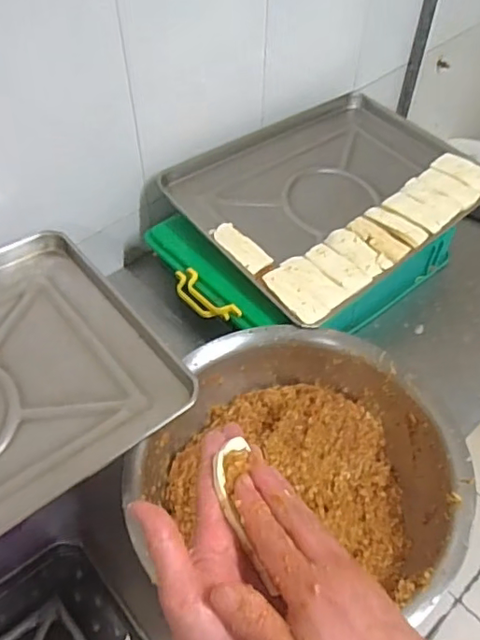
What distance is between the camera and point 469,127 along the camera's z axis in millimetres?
1927

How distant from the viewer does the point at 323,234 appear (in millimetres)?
1050

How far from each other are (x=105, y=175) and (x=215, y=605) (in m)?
0.81

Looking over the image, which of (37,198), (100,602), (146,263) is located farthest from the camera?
(146,263)

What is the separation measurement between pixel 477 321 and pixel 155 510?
2.959ft

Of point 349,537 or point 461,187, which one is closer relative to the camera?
point 349,537

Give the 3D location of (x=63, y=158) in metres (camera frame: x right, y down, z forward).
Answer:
(-0.277, -0.252, 0.947)

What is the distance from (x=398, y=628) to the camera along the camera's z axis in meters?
0.35

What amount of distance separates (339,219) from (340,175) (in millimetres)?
125

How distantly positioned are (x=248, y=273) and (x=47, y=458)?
445mm

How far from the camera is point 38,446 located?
0.71 metres

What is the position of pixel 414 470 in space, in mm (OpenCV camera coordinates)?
(269, 232, 843)

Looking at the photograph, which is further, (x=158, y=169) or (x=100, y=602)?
(x=158, y=169)

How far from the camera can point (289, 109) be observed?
4.095 ft

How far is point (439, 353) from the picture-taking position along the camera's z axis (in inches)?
41.12

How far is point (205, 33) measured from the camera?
3.228 feet

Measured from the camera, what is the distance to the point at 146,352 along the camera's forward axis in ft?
2.58

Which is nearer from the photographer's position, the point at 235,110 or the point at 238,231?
the point at 238,231

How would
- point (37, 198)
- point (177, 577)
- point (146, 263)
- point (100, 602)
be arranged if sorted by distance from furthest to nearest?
point (146, 263), point (37, 198), point (100, 602), point (177, 577)

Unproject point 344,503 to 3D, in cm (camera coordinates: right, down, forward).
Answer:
(15.5, 27.3, 81.6)

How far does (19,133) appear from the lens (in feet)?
2.88

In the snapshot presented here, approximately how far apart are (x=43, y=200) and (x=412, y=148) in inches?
30.15

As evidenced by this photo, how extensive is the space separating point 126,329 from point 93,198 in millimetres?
313
